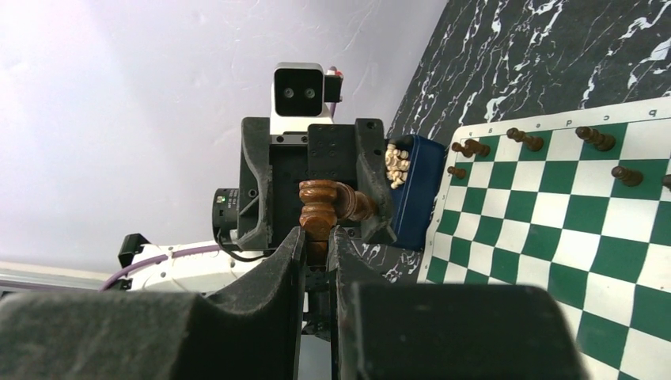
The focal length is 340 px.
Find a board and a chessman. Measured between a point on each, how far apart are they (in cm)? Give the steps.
Board: at (544, 225), depth ~ 37.4 cm
Chessman: at (397, 161), depth ~ 63.4 cm
Offset in the image plane ~ 14.8 cm
Depth offset = 63.4 - 37.4 = 26.0 cm
Distance = sqrt(offset in the image plane**2 + depth offset**2) = sqrt(14.8**2 + 26.0**2) = 29.9 cm
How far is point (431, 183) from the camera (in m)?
0.549
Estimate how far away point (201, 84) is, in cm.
65.4
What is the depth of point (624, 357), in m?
0.283
